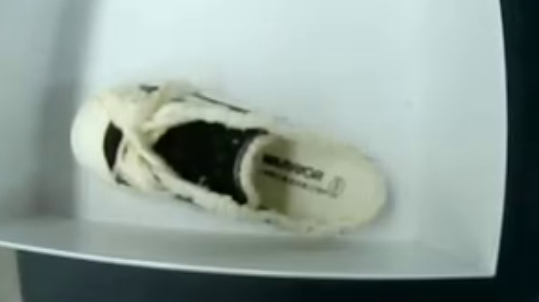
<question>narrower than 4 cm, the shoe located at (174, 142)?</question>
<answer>no</answer>
